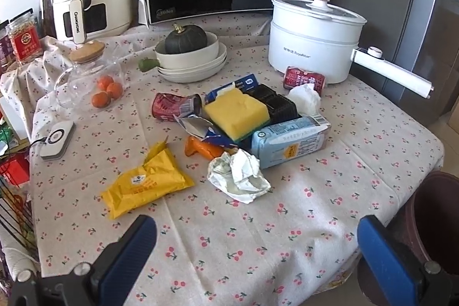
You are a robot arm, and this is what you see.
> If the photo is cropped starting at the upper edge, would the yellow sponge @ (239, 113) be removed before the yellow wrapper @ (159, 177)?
yes
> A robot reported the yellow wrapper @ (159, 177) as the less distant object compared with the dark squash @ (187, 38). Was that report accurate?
yes
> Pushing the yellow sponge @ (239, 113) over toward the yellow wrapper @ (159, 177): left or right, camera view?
left
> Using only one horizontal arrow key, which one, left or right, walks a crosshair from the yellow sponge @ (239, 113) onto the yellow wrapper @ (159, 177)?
left
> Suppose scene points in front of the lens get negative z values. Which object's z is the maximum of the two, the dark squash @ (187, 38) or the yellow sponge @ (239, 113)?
the yellow sponge
